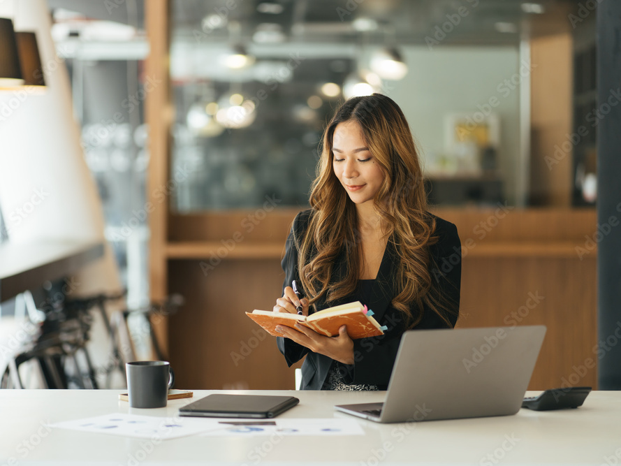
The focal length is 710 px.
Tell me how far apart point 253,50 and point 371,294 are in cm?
586

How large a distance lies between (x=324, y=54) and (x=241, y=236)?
3.87 m

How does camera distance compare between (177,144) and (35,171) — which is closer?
(35,171)

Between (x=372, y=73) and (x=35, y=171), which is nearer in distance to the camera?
(x=35, y=171)

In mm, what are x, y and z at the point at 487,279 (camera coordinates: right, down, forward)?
(1042, 271, 4157)

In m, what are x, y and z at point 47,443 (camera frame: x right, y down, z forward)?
(-0.42, 0.34, 1.13)

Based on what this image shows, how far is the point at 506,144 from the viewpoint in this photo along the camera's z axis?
7122mm

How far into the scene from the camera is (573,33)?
5890mm

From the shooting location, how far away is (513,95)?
6.80 metres

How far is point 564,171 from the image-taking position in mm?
6062

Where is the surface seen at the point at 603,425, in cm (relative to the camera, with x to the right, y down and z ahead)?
(53, 35, 128)

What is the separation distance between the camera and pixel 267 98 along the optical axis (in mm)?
7590

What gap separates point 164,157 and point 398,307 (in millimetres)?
2679

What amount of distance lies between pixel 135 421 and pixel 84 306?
6.79 feet

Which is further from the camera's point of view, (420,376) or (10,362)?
(10,362)

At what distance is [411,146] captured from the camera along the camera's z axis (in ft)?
5.92

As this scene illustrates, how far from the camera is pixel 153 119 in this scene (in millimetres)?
4063

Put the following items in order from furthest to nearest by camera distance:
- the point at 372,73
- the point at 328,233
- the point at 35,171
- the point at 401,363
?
the point at 372,73, the point at 35,171, the point at 328,233, the point at 401,363

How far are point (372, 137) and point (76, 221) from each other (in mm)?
2822

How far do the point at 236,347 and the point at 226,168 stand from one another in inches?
145

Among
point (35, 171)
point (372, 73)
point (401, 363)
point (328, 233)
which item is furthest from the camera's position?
point (372, 73)

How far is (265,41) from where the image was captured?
23.6ft

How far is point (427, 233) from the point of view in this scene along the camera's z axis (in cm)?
178
